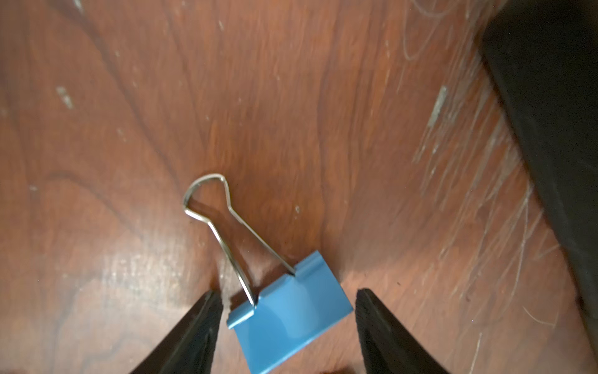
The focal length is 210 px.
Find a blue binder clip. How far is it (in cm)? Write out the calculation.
Pixel: (277, 322)
Opposite edges: (208, 174), (305, 346)
Apparent size = √((305 - 208)² + (346 - 174)²) = 197 px
Real size ≈ 8.0 cm
Depth = focal length · real size / apparent size = 210 · 8.0 / 197 = 8.5 cm
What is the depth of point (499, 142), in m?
0.103
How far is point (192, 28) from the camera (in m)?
0.069
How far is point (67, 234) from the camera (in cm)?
7.8
